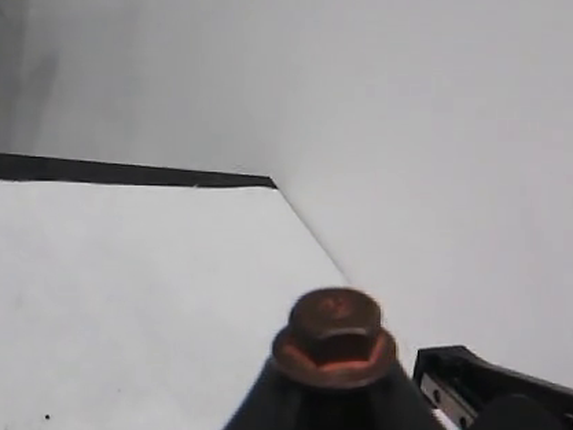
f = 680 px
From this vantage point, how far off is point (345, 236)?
86.3cm

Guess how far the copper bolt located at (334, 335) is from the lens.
10.4cm

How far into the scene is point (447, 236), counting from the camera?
77.3cm

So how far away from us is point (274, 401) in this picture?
9.6cm

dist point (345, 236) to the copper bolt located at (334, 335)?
76.2cm

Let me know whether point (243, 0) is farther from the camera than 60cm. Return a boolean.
true

